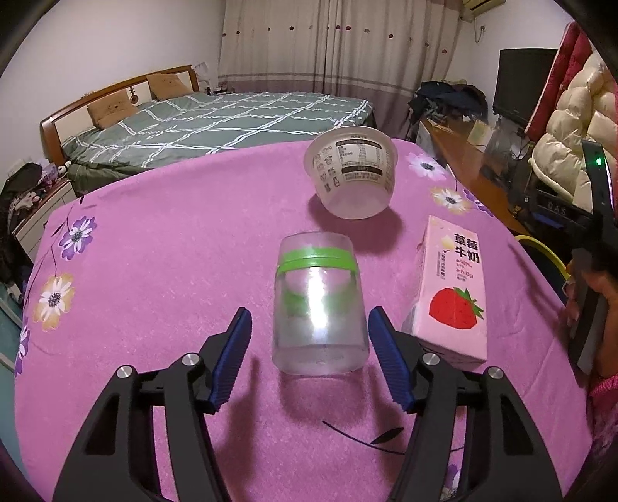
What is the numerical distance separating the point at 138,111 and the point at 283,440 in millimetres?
2334

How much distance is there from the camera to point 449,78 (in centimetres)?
187.7

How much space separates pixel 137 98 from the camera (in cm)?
145.4

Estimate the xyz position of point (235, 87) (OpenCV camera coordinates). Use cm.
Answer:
(-97.5, -229.7, 256.7)

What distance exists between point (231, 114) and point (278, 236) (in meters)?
1.473

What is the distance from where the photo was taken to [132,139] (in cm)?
105.8

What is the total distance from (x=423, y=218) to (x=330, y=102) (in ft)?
5.873

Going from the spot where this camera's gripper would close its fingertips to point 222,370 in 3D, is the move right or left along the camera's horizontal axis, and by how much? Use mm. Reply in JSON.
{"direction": "left", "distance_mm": 28}

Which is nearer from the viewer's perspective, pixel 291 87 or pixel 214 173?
pixel 214 173

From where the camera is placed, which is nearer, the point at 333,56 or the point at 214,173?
the point at 214,173

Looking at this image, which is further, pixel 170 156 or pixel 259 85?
pixel 259 85

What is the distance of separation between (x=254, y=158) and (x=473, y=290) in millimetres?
278

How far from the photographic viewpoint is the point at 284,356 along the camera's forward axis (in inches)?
3.94

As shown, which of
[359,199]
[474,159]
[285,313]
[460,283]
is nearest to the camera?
[285,313]

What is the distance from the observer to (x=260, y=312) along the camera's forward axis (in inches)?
6.04

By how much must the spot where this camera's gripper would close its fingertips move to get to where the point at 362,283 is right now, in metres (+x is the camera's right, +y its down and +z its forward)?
(0.042, -0.013, 0.044)

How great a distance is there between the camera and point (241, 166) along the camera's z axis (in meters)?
0.272

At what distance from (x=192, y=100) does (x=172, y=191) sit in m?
2.283

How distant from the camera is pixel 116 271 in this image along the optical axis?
0.164 metres

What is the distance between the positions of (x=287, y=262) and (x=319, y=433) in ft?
0.316

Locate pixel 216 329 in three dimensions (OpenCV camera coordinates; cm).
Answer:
(-5.9, 4.9, 14.2)

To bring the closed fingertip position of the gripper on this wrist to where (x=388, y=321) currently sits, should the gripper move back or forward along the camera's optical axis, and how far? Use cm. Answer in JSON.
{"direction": "back", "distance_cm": 3.4}

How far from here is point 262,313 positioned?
0.153 m

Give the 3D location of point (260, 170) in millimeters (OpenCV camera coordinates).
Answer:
(-56, -103, 271)

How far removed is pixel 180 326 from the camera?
139 millimetres

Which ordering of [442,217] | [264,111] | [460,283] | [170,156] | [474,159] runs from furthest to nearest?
[264,111] > [474,159] > [170,156] > [442,217] > [460,283]

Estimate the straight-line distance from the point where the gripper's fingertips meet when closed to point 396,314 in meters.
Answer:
0.069
